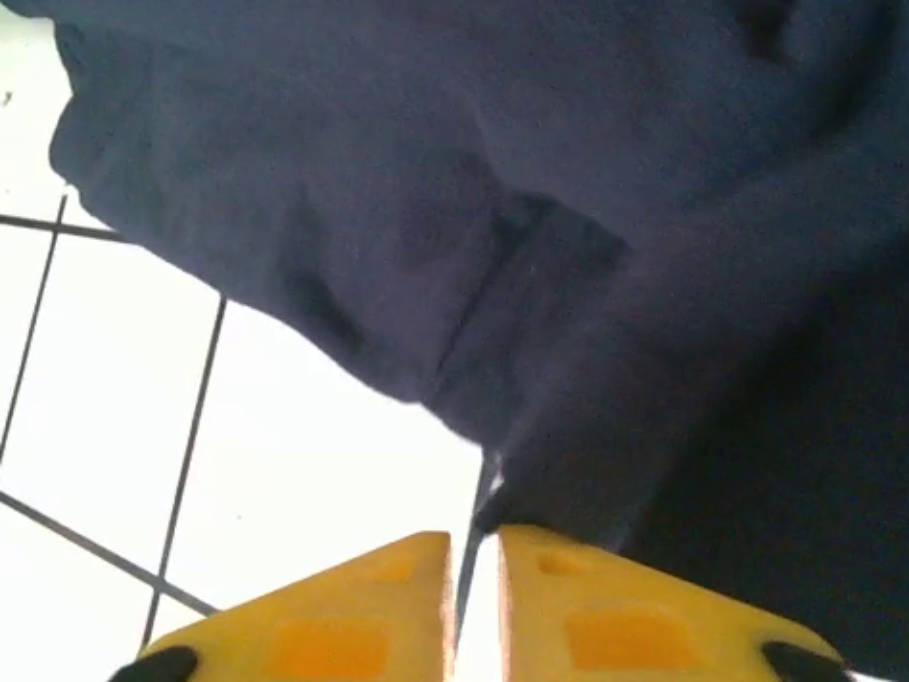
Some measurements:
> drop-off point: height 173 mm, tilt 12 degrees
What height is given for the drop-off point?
173 mm
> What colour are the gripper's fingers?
Yellow with orange patches
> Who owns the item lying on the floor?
I can't tell who owns it from the photo.
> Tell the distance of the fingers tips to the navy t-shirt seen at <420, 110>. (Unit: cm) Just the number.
11.6
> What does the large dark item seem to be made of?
Woven or knitted fabric
